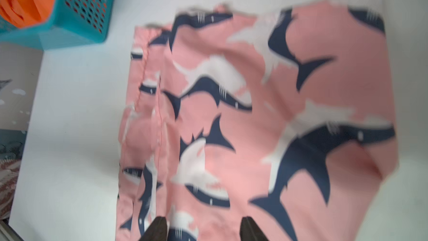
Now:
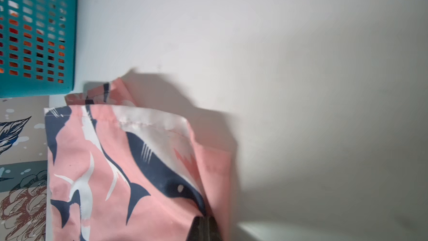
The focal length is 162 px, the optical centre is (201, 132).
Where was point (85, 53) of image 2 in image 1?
[129, 12]
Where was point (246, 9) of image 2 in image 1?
out of view
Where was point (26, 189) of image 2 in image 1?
out of view
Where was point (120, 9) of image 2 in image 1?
out of view
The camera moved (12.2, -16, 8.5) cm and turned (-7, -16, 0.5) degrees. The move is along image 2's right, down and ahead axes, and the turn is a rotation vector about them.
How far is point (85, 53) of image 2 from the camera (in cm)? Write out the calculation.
Match in image 1: (129, 12)
Lens distortion: small, but non-square pixels can throw off triangulation
Depth ~ 25.4 cm
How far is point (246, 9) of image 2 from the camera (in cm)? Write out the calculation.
Match in image 1: out of view, so can't triangulate
Depth ~ 7.9 cm
